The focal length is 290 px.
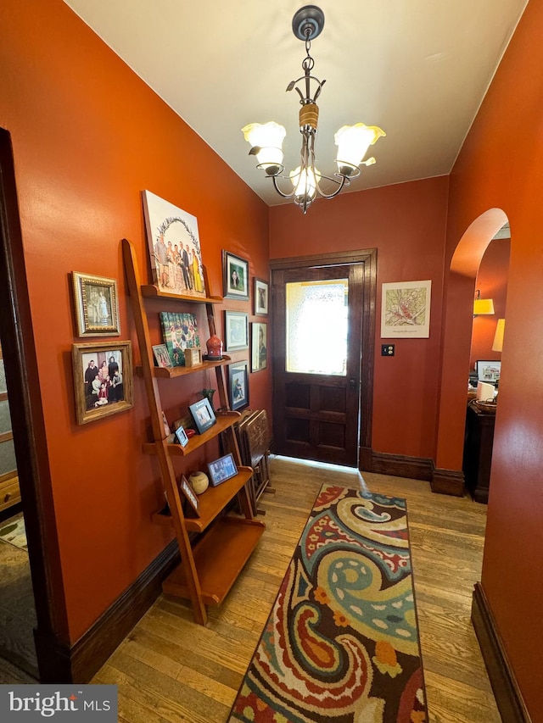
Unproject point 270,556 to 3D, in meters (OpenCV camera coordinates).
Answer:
(-0.01, 1.29, 1.90)

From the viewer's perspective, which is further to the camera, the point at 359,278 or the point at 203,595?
the point at 359,278

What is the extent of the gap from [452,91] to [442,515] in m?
2.82

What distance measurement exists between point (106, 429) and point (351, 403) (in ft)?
7.59

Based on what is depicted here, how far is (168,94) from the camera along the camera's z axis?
5.22 ft

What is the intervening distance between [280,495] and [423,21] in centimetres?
304

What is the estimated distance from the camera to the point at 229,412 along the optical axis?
79.0 inches

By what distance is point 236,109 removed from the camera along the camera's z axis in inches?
67.1

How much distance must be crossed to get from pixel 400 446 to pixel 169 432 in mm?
2290

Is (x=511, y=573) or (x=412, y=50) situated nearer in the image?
(x=511, y=573)

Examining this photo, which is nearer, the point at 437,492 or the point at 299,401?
the point at 437,492

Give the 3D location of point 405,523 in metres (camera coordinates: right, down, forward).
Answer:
(1.02, 1.23, 2.19)

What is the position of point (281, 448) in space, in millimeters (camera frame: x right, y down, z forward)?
(114, 1022, 3355)

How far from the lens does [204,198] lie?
2018 mm

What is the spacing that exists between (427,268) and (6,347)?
2.99 meters

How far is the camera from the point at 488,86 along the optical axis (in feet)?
4.97

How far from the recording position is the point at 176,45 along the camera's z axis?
1318 millimetres

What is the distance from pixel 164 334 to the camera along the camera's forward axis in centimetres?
163

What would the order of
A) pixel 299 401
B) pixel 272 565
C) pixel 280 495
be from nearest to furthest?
pixel 272 565
pixel 280 495
pixel 299 401

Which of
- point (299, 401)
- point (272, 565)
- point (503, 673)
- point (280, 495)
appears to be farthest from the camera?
point (299, 401)

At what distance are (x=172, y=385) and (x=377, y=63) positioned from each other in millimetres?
1989

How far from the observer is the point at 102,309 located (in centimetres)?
126

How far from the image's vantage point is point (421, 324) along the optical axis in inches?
106
